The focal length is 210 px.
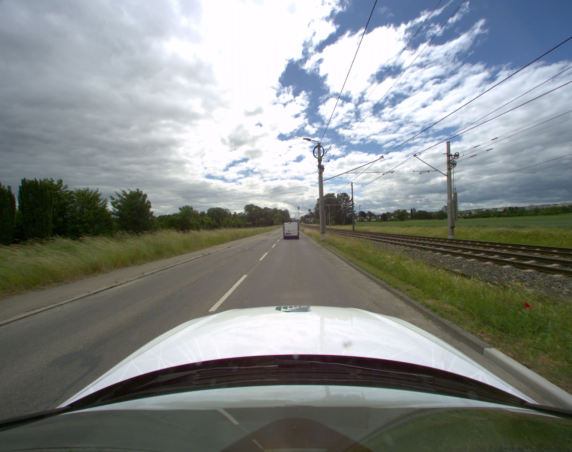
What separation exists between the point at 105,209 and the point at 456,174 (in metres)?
28.3

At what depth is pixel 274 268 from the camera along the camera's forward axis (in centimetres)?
809

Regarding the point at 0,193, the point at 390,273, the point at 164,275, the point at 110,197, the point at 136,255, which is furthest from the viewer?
the point at 110,197

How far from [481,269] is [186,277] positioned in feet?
31.8

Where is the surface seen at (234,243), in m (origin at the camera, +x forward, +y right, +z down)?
(22.73, -5.88, 1.91)

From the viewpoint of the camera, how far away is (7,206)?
11.1 meters

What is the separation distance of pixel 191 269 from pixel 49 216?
10850 mm

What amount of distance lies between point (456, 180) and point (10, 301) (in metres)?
25.3

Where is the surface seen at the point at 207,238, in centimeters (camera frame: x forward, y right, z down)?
(1995, -767, 126)

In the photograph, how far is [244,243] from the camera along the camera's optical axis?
2203 cm

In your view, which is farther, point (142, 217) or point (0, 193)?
point (142, 217)

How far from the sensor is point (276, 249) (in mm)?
14623

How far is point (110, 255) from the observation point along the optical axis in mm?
8964

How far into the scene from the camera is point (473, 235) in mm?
17642

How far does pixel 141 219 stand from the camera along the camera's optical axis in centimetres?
1731

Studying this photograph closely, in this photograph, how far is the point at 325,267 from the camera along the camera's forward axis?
25.8ft

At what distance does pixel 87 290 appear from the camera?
577cm

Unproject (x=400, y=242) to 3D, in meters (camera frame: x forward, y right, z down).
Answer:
(17.16, 8.85, 1.38)

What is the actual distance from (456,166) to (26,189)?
29.2 m

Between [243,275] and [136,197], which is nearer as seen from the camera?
[243,275]

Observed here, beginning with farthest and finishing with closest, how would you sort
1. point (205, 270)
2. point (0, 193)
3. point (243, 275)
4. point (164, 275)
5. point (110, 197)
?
point (110, 197), point (0, 193), point (205, 270), point (164, 275), point (243, 275)

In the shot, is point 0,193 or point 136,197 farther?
point 136,197

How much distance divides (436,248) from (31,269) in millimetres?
17456
